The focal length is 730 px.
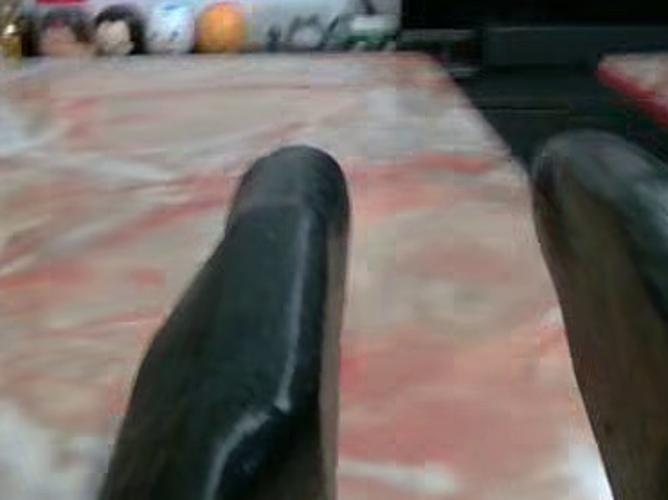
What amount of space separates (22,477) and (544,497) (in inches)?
7.72

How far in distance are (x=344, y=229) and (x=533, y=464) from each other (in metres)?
0.24

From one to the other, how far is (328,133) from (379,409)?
0.35 m

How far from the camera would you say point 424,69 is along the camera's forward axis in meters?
0.83

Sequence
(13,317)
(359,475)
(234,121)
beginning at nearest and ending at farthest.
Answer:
(359,475)
(13,317)
(234,121)

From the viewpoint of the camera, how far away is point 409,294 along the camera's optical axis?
39.7 centimetres

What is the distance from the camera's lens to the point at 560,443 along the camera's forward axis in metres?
0.30

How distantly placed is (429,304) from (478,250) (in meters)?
0.07

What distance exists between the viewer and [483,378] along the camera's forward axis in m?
0.34

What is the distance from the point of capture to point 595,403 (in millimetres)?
88

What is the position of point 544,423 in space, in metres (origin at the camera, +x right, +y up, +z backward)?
(0.087, -0.072, -0.310)

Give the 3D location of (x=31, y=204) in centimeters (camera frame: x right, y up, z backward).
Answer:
(-20.8, 3.2, -49.6)

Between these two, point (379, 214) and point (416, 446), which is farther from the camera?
point (379, 214)

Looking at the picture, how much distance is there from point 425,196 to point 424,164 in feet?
0.20

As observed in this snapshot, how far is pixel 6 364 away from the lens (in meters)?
0.34

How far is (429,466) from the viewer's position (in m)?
0.29

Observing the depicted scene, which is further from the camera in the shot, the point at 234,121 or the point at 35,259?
the point at 234,121

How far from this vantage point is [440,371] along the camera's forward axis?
1.117 ft

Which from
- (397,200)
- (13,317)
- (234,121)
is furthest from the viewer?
(234,121)

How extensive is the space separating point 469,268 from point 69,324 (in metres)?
0.22

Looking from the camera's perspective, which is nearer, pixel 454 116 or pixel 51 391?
pixel 51 391

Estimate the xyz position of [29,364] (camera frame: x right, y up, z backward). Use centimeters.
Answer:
(-14.2, -5.3, -34.5)

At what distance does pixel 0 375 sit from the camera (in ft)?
1.11
